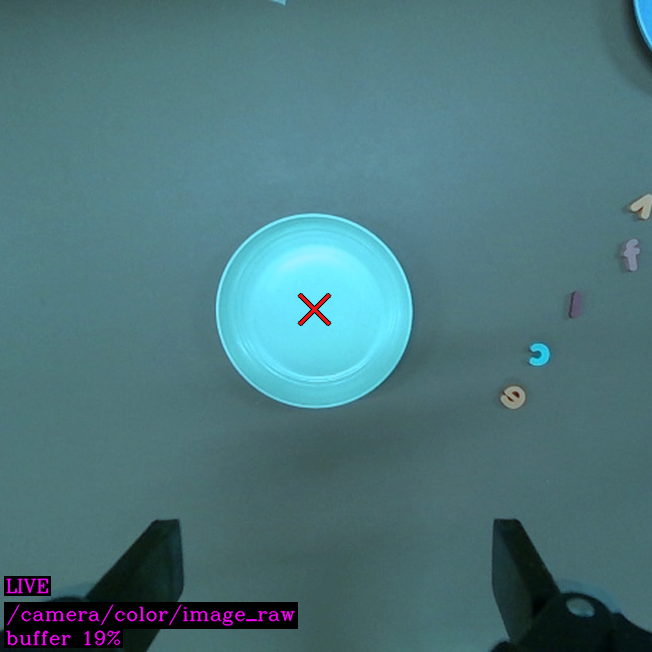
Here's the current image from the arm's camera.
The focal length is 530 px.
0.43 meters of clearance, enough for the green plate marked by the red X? Yes
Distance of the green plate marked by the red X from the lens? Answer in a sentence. It's 0.548 meters away.
